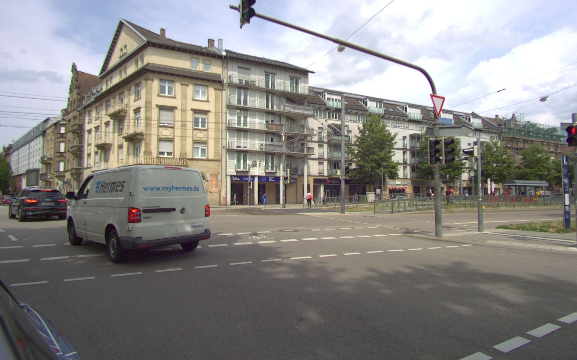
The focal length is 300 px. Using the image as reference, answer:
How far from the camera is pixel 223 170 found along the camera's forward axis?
37.7m

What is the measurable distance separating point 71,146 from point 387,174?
54699 millimetres

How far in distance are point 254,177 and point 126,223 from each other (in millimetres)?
34192

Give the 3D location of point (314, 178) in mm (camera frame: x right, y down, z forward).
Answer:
(4943, -160, 47954)

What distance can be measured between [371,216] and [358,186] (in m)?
31.1

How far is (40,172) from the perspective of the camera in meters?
71.7

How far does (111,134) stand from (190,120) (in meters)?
13.6

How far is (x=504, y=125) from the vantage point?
69.2m

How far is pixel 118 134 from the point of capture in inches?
1584

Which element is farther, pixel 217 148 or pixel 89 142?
pixel 89 142

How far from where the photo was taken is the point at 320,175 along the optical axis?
4869cm

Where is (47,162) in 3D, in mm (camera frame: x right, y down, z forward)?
(-48805, -3243, 61805)

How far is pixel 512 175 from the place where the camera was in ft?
192

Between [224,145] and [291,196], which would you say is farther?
[291,196]

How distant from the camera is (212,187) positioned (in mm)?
6665

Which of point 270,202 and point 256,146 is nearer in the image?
point 256,146

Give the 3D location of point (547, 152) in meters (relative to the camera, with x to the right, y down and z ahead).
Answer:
(56.10, -5.43, 63.96)

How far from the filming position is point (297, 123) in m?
45.9

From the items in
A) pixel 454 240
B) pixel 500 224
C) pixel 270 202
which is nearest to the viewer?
pixel 454 240

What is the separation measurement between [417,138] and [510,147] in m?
28.9

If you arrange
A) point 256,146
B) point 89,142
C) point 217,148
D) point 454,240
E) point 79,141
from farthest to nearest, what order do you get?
point 79,141, point 89,142, point 256,146, point 217,148, point 454,240

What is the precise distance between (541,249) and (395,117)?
170 feet

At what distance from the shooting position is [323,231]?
39.2 feet
